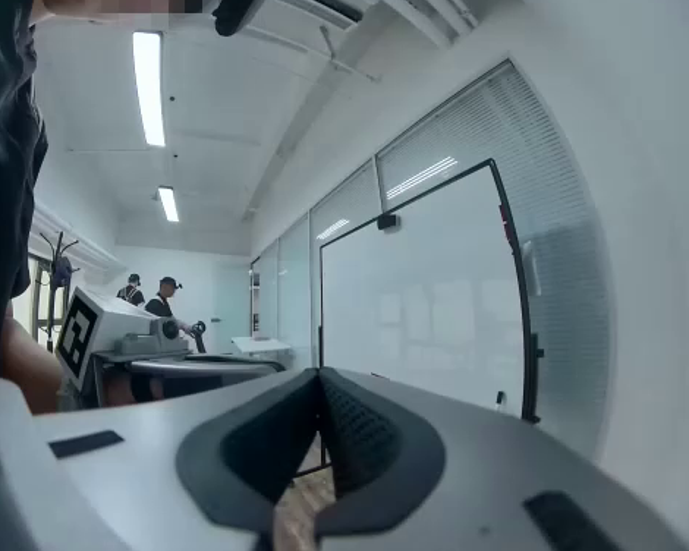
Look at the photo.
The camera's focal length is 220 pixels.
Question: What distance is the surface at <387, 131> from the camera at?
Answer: 1.45 meters

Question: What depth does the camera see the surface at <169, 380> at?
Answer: 0.11 meters

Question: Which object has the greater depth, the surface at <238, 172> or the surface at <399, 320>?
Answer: the surface at <238, 172>

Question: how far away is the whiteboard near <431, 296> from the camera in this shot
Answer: 0.88 meters

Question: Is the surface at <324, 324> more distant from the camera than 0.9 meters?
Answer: yes

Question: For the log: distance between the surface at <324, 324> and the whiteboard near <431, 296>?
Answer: 0.85 meters

